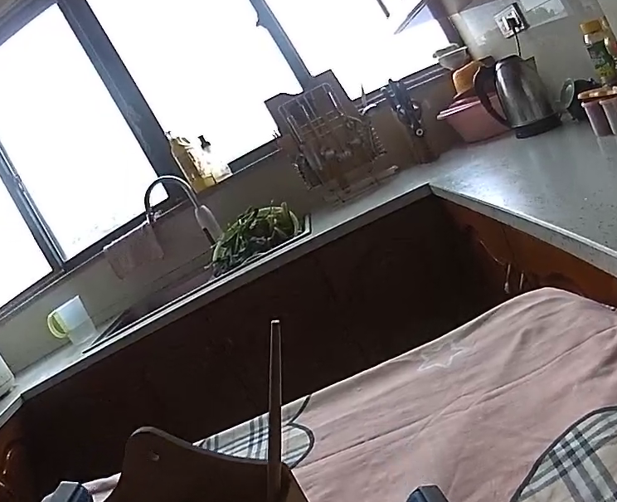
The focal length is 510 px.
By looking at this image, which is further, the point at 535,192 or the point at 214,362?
the point at 214,362

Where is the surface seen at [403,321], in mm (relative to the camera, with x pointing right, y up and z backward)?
(266, -189, -1400)

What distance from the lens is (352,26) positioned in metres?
1.990

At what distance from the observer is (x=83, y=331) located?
1779mm

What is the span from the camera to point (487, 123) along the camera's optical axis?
1.545 m

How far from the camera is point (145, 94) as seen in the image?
204.3 centimetres

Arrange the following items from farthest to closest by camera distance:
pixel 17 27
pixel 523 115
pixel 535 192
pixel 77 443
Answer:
pixel 17 27, pixel 77 443, pixel 523 115, pixel 535 192

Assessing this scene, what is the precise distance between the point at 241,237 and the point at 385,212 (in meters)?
0.500

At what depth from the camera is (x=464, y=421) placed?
432 mm

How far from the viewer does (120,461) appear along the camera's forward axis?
1.475 metres

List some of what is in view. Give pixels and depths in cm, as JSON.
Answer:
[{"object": "steel electric kettle", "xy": [520, 97], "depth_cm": 130.1}]

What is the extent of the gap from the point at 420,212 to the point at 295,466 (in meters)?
0.962

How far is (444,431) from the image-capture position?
0.431 meters

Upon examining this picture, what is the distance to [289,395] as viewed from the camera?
1444 mm

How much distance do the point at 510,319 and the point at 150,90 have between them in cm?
189.2

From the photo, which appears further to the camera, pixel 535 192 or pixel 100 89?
pixel 100 89

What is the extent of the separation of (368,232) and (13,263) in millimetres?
1750

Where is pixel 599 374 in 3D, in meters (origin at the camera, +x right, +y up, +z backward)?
(0.255, -0.092, -0.383)
